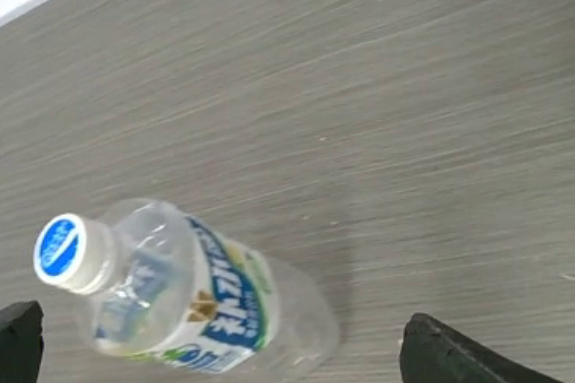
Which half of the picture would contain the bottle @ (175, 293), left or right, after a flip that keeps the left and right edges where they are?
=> left
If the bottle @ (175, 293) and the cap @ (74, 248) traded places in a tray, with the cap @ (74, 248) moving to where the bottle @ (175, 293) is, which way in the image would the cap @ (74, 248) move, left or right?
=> right
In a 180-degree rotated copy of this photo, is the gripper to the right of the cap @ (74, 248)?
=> no
